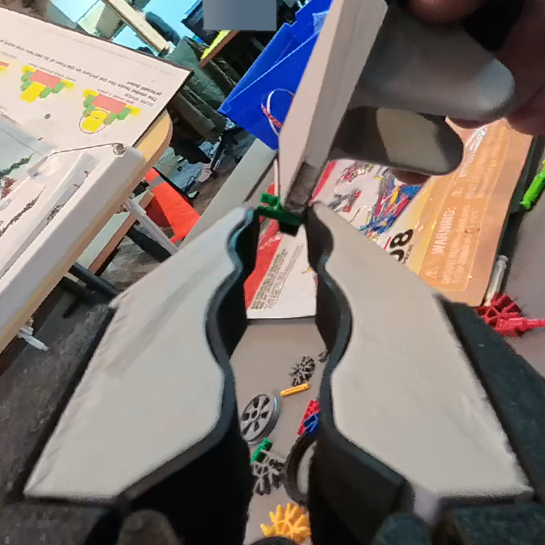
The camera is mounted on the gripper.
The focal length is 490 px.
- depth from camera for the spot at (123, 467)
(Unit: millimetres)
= 67
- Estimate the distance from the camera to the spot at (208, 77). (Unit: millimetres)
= 3858
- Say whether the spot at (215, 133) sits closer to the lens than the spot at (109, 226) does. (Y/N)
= N
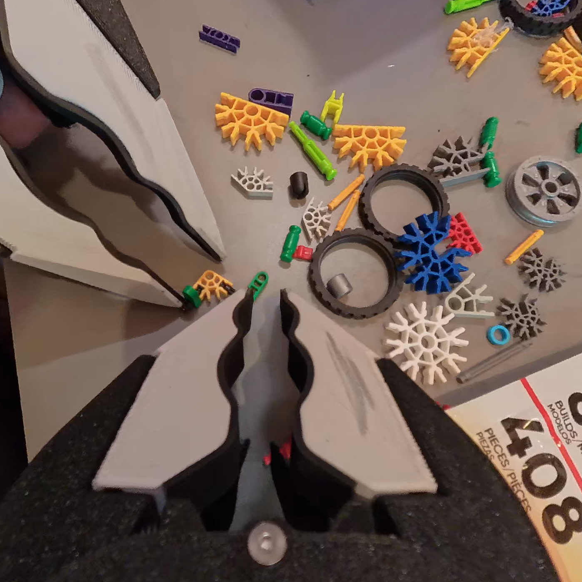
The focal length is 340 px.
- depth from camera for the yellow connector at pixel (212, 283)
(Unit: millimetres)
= 156
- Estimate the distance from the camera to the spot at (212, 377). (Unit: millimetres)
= 85
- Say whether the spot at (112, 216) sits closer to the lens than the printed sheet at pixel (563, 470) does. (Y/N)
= N
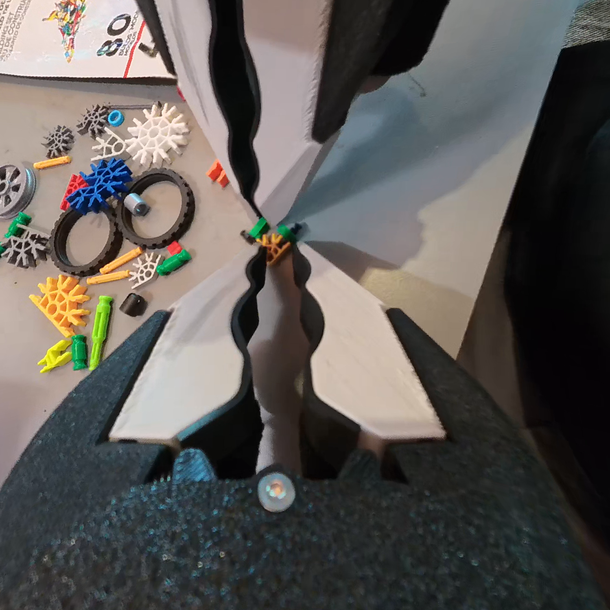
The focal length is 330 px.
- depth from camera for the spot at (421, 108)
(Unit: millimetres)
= 151
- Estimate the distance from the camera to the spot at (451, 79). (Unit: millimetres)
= 151
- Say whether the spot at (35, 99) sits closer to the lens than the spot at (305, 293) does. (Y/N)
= N
